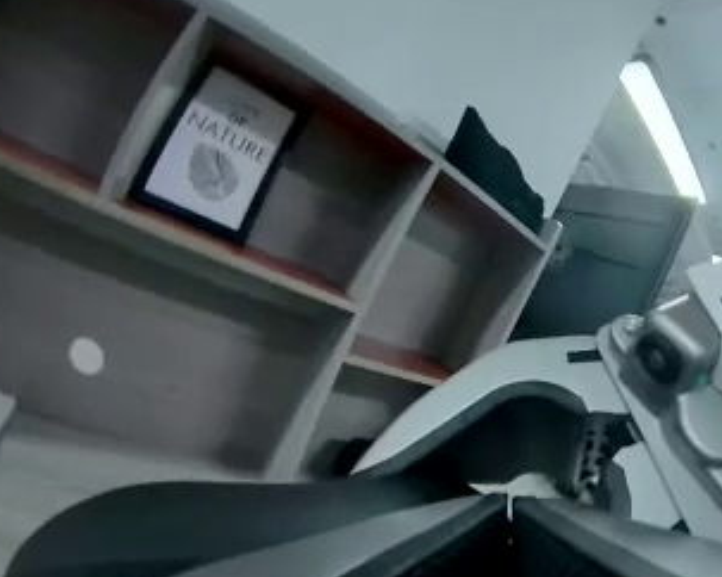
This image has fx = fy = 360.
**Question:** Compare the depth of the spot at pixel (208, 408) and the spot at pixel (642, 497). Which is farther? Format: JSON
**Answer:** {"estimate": "spot at pixel (208, 408)"}

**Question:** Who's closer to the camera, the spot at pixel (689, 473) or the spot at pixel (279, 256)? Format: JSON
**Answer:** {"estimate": "spot at pixel (689, 473)"}

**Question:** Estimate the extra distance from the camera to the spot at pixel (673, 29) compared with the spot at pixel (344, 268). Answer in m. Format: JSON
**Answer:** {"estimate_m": 0.594}

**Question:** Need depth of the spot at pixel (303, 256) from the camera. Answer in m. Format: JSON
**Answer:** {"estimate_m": 0.554}

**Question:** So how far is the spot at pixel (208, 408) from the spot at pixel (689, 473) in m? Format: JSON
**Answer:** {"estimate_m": 0.608}

